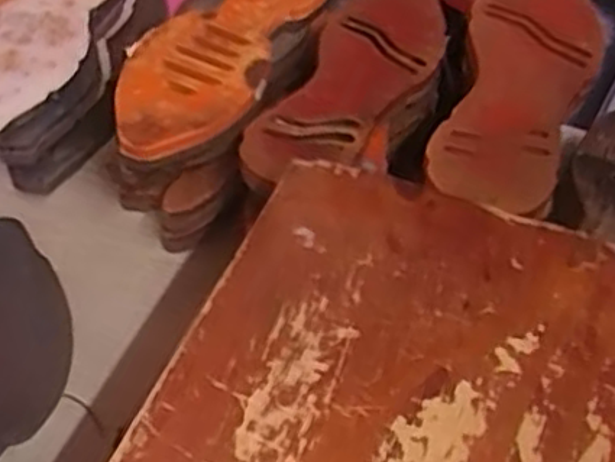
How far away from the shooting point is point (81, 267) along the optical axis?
706 millimetres

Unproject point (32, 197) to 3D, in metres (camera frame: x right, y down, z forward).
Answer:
(-0.233, -0.028, 0.743)

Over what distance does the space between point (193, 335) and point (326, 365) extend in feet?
0.229

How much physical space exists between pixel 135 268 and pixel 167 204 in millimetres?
75

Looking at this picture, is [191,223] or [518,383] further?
[191,223]

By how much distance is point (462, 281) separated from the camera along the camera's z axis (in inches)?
17.69

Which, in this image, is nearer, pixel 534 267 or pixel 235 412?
pixel 235 412

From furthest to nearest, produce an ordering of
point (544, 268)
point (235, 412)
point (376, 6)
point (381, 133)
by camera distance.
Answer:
1. point (376, 6)
2. point (381, 133)
3. point (544, 268)
4. point (235, 412)

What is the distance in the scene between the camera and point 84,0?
0.755 meters

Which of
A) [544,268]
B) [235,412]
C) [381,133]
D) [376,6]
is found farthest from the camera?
[376,6]

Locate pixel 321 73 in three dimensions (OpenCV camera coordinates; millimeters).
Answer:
(12, -122, 664)

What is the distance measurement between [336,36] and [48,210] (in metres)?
0.284

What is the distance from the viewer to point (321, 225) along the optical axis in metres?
0.477

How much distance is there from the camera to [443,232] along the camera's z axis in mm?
475

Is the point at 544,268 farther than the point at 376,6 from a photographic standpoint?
No

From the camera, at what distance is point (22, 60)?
2.254ft

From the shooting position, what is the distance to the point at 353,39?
0.698 meters

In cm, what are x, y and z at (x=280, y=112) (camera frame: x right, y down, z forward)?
(-1.9, -8.6, 62.5)

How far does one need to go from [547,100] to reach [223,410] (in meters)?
0.376

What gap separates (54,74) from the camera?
69.3 centimetres

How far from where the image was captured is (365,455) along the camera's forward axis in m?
0.387

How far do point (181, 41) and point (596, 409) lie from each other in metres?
0.438

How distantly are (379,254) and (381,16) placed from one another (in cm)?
33.0
